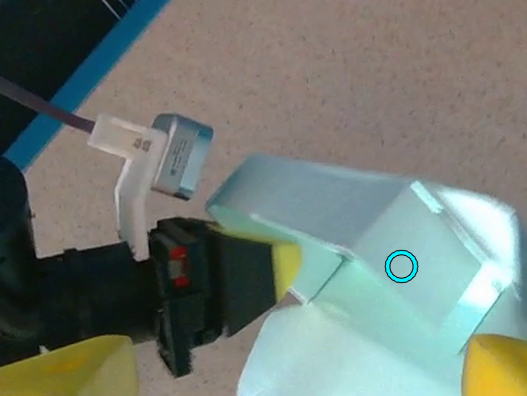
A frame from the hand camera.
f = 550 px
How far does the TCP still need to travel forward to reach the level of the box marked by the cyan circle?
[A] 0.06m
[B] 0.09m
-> [B]
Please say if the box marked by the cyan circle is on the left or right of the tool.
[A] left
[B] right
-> [B]
